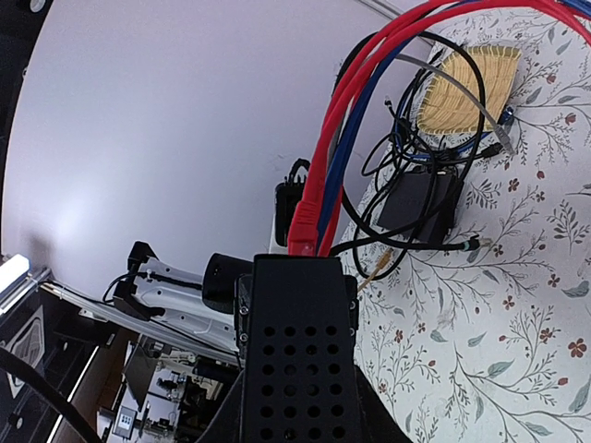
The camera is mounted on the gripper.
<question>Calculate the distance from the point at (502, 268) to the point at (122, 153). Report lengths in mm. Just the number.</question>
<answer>768</answer>
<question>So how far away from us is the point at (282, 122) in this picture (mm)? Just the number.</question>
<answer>692</answer>
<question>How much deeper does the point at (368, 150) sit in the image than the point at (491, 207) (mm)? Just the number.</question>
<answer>403</answer>
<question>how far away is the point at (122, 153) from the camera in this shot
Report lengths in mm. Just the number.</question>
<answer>661</answer>
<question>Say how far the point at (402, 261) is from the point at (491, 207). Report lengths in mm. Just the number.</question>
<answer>177</answer>
